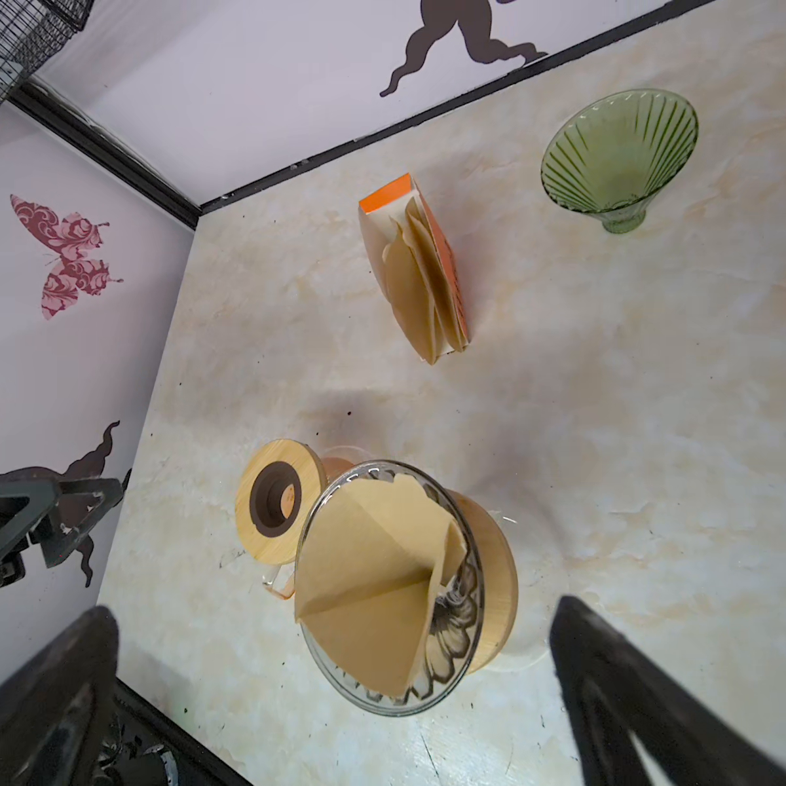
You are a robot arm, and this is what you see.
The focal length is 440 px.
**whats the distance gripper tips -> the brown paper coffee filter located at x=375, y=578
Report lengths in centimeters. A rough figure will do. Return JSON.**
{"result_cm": 19}

